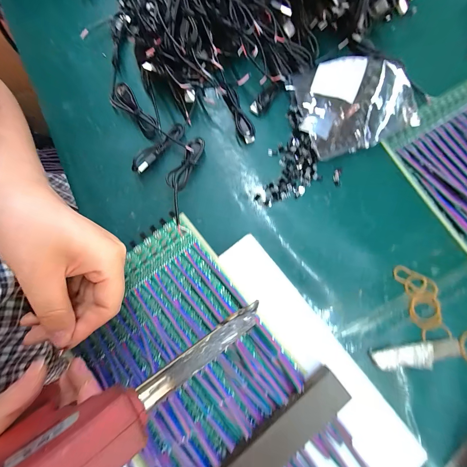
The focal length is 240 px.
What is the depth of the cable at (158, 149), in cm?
28.7
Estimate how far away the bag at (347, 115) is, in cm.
28.5
